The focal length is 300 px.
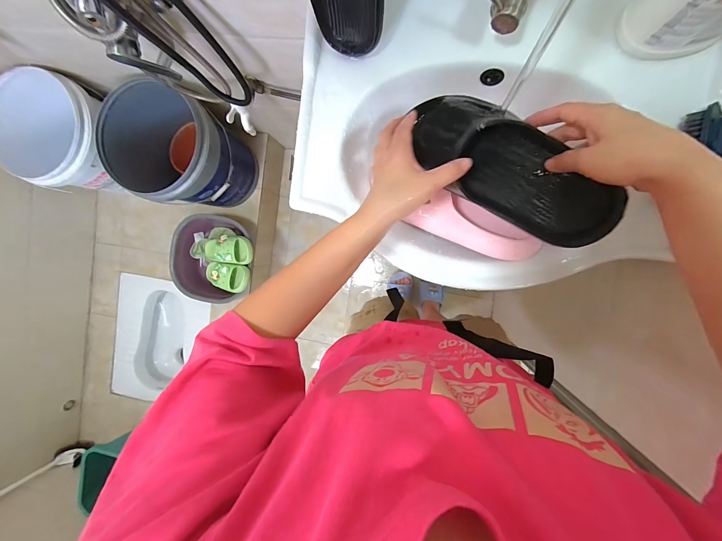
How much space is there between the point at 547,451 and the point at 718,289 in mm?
179

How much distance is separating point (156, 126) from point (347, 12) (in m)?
0.96

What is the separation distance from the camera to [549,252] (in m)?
0.40

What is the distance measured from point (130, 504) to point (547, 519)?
0.22 metres

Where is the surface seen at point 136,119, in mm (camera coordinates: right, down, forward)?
(-690, -464, 937)

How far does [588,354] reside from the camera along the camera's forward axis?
0.60 metres

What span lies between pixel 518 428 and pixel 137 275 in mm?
1493

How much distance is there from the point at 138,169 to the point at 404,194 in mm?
1007

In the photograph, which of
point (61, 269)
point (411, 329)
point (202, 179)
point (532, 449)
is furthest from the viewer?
point (61, 269)

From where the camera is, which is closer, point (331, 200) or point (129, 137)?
point (331, 200)

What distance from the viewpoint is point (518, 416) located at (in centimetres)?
21.9

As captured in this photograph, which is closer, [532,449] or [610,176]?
[532,449]

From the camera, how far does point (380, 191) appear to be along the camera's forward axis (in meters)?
0.30

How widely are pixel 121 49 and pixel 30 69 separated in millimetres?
718

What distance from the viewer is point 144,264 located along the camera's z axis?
1.24 metres

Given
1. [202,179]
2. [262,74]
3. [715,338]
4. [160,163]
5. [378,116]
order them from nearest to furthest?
[715,338], [378,116], [262,74], [202,179], [160,163]

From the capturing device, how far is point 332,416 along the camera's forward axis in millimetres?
212

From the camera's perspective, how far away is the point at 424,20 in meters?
0.39

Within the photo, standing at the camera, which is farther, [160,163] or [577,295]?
[160,163]

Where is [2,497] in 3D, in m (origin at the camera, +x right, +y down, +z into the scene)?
(-1.215, 0.771, 1.032)

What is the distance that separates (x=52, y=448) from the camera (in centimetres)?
134.2

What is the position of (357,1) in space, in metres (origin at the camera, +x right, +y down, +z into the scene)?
(-0.004, -0.307, 0.346)

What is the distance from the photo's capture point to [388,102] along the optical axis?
1.414 feet
